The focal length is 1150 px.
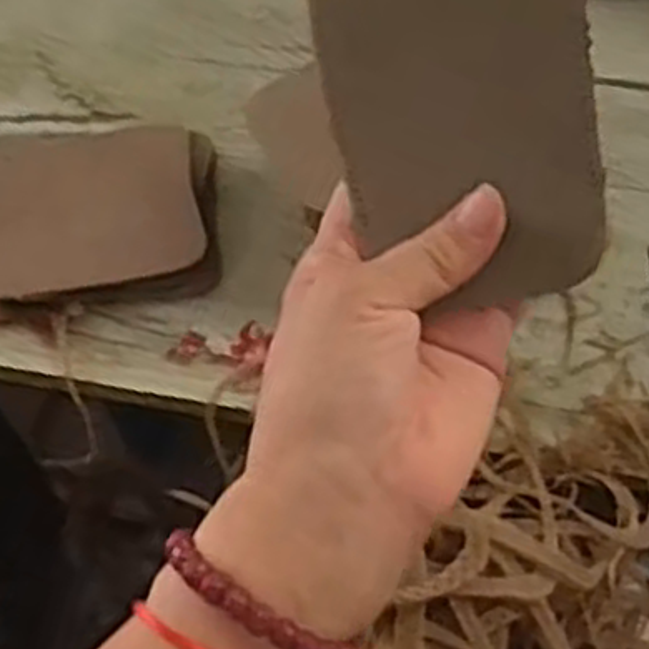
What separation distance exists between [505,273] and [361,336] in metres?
0.06

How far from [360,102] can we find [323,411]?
104mm

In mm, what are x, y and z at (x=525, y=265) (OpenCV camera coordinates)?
(63, -19, 357)

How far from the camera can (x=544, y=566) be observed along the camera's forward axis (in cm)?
43.8

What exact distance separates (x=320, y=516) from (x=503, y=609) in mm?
139

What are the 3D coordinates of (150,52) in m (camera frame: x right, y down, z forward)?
(-0.092, -0.145, 0.615)

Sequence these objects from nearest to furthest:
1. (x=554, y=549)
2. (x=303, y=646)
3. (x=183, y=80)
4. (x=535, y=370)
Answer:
(x=303, y=646) → (x=554, y=549) → (x=535, y=370) → (x=183, y=80)

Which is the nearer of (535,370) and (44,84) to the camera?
(535,370)

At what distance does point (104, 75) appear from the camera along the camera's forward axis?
0.61 m

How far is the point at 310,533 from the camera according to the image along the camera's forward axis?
32.2cm

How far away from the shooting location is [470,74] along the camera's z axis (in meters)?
0.34

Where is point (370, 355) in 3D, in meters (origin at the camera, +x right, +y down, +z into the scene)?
(0.013, 0.009, 0.328)

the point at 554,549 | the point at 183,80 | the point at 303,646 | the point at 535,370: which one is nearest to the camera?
the point at 303,646

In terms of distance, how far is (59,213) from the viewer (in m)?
0.53

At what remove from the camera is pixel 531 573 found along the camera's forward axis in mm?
436

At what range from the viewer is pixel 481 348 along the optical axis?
0.37 metres

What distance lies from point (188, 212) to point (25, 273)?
7.7cm

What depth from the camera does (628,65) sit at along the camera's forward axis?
592 millimetres

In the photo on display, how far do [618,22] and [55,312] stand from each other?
1.083 feet

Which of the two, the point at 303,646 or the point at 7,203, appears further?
the point at 7,203

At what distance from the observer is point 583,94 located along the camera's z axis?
339 millimetres

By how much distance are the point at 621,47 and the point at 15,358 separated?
34.5 cm

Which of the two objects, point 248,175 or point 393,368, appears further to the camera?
point 248,175
